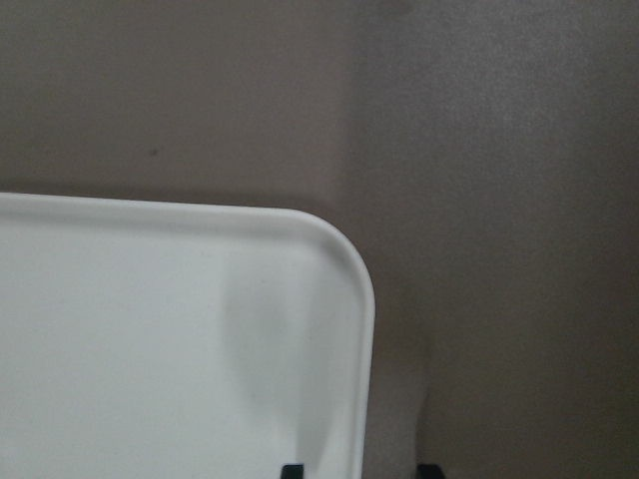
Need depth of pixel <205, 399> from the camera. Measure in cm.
18.1 cm
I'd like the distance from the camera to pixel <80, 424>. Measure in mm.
193 mm
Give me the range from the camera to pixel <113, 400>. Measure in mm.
190 mm
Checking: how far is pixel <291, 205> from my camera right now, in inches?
7.1 in
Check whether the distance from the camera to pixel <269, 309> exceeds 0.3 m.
no
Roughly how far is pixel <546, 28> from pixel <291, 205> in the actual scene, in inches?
4.4 in
